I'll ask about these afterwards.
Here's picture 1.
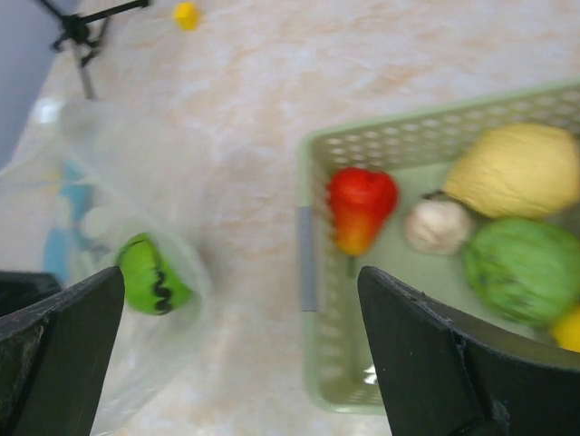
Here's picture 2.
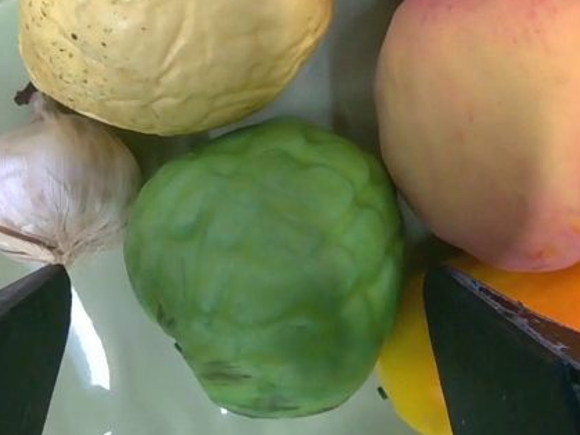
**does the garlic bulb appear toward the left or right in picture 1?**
right

